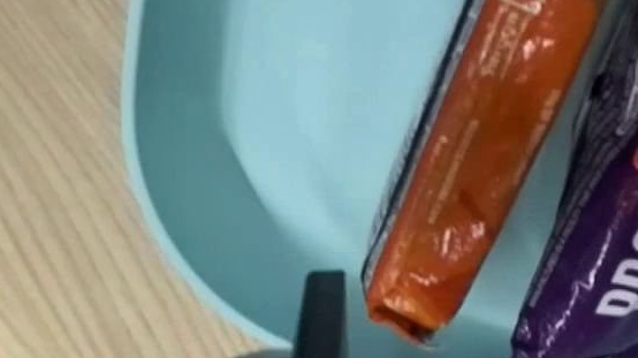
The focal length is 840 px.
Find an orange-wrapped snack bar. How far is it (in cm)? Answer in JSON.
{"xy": [492, 121], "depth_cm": 17.9}
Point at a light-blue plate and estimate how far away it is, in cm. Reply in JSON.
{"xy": [313, 7], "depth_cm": 22.1}
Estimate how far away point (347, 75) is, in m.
0.226
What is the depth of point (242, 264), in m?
0.231
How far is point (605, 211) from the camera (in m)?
0.191
